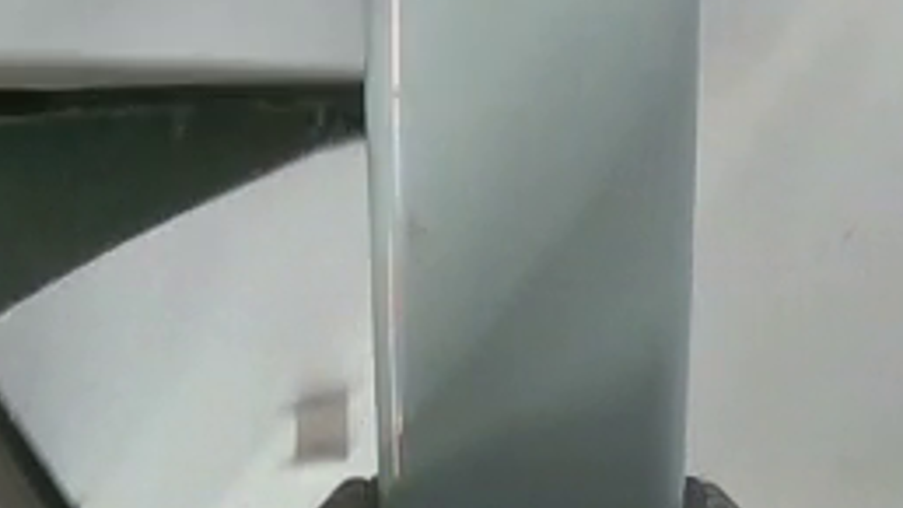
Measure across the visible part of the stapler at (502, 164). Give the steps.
Actual size ≈ 3.0 cm
Edges: (369, 164), (694, 164)
Size in the image = 694 − 369 = 325 px
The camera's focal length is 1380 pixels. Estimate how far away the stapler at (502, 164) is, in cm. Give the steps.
Depth = focal length × actual size ÷ size in the image = 1380 × 3.0 ÷ 325 = 12.7 cm
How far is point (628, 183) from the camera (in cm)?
12.4
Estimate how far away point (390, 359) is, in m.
0.128
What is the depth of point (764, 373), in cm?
26.9
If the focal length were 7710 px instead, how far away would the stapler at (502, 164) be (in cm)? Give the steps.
Depth = focal length × actual size ÷ size in the image = 7710 × 3.0 ÷ 325 = 71.2 cm
